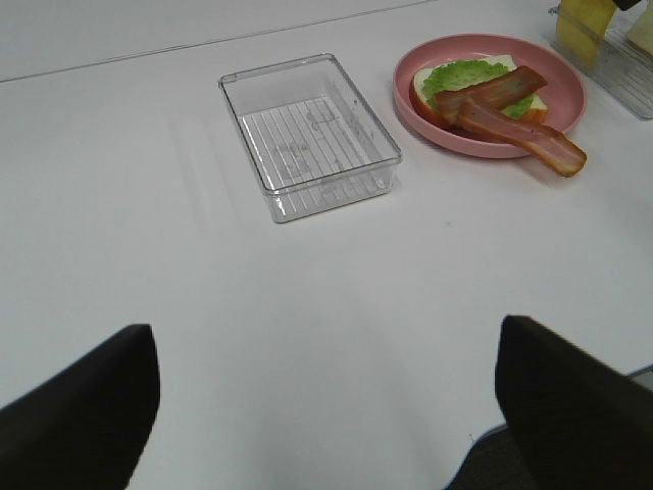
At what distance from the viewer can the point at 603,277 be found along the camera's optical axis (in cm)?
43.0

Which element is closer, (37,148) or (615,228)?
(615,228)

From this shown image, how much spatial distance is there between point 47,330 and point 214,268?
13.6 cm

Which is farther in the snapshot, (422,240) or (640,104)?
(640,104)

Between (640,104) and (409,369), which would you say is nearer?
(409,369)

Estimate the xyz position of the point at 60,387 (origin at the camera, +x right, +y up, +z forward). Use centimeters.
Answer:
(-4.6, -2.8, 8.8)

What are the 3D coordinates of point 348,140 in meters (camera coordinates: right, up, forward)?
(0.026, 0.090, 0.549)

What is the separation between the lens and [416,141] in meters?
0.548

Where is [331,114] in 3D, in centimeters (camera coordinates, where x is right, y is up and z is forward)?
(0.7, 12.4, 57.9)

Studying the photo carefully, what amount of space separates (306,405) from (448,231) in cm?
20.5

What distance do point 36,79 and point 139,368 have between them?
643 mm

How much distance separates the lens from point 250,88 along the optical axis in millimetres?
564

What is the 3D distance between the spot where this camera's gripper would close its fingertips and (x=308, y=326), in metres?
0.284

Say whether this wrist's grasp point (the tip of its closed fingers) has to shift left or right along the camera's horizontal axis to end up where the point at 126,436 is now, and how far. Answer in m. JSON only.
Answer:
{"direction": "left", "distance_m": 0.040}

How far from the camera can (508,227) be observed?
467 mm

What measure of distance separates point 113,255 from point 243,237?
114 mm

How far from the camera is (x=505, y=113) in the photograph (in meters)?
0.535

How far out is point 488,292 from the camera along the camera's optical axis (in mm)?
421

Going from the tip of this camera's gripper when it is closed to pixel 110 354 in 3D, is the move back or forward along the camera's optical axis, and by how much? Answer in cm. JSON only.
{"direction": "back", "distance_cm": 2.2}

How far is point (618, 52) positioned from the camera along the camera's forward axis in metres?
0.568

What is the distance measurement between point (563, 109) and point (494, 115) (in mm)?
105

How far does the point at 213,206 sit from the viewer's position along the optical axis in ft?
1.594

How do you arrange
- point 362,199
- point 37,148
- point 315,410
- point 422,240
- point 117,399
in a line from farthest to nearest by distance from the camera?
point 37,148 > point 362,199 > point 422,240 > point 315,410 > point 117,399

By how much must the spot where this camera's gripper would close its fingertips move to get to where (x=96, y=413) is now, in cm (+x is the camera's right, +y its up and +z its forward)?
(-4.1, -0.2, -3.0)

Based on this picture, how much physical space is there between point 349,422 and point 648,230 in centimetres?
32.7

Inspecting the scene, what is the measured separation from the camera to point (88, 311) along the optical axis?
1.347ft

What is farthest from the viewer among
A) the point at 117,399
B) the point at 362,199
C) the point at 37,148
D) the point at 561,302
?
the point at 37,148
